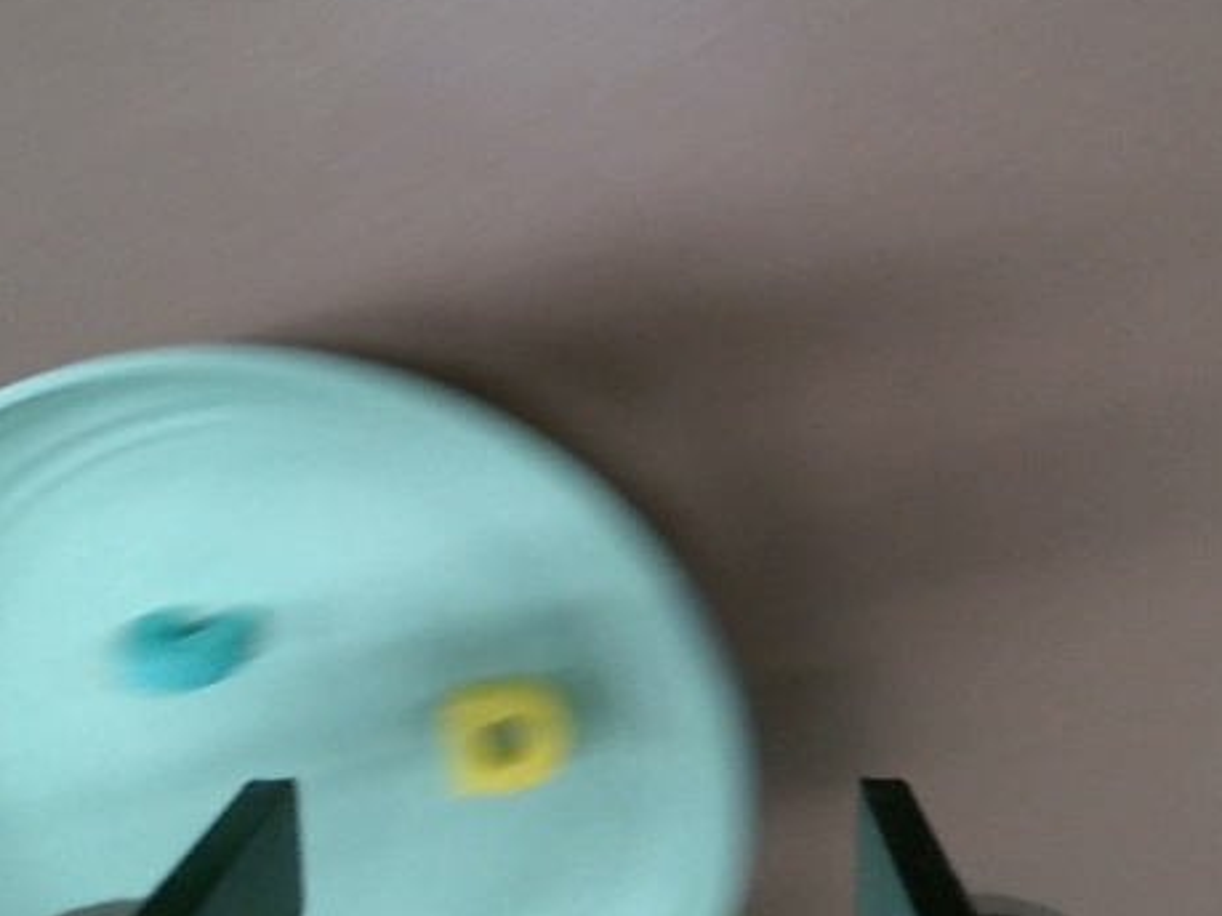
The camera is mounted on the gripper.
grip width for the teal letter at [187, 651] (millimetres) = 17
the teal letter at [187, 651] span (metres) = 0.028
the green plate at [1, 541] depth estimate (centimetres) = 21.2
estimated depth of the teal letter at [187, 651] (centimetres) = 21.8
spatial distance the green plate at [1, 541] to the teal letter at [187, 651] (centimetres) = 4.4
